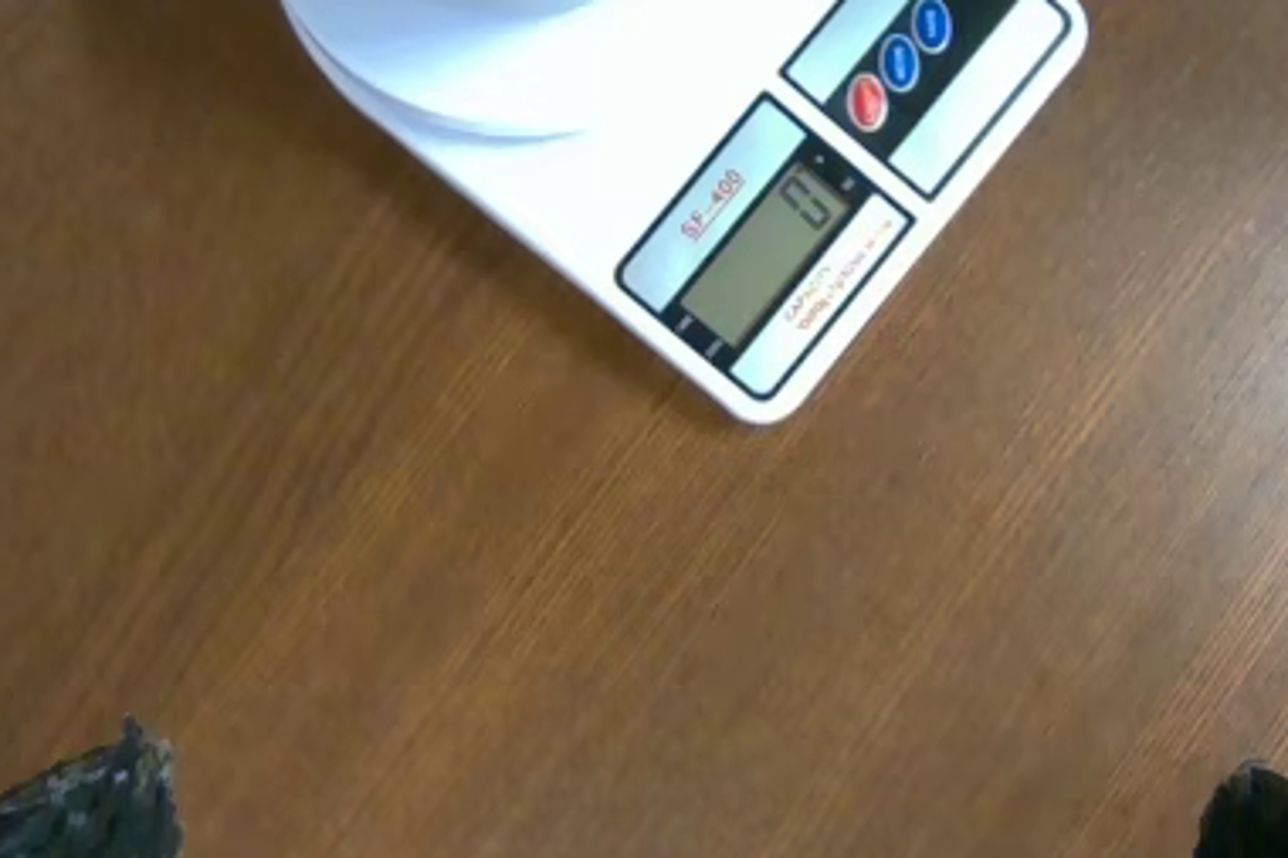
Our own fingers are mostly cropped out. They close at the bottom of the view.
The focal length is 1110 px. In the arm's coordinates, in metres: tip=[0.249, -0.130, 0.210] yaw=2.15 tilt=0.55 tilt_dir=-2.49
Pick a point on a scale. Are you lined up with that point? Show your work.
Scale: at (727, 137)
Going straight down, the gripper lands at: (732, 622)
Gap right in the picture ~ -0.002 m
Gap up in the picture ~ 0.134 m
Picture right, in the arm's axes = (cos(yaw), sin(yaw)) = (cos(2.15), sin(2.15)) = (-0.547, 0.837)
Picture up, in the arm's axes = (-sin(yaw), cos(yaw)) = (-0.837, -0.547)
Move = gap right * picture right + gap up * picture up = -0.002 * (-0.547, 0.837) + 0.134 * (-0.837, -0.547) = (-0.111, -0.075) m
Goal = tip + move = (0.249, -0.130) + (-0.111, -0.075) = (0.138, -0.205) m
Length of the move = sqrt((-0.111)**2 + (-0.075)**2) = 0.134 m
Lined up (within 0.02 m)? 0.134 >= 0.02, so no
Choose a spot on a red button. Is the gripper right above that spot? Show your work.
Red button: at (872, 100)
Going straight down, the gripper lands at: (732, 622)
Gap right in the picture ~ 0.039 m
Gap up in the picture ~ 0.145 m
Picture right, in the arm's axes = (cos(yaw), sin(yaw)) = (cos(2.15), sin(2.15)) = (-0.547, 0.837)
Picture up, in the arm's axes = (-sin(yaw), cos(yaw)) = (-0.837, -0.547)
Move = gap right * picture right + gap up * picture up = 0.039 * (-0.547, 0.837) + 0.145 * (-0.837, -0.547) = (-0.143, -0.047) m
Goal = tip + move = (0.249, -0.130) + (-0.143, -0.047) = (0.106, -0.177) m
Length of the move = sqrt((-0.143)**2 + (-0.047)**2) = 0.151 m
Lined up (within 0.02 m)? 0.151 >= 0.02, so no
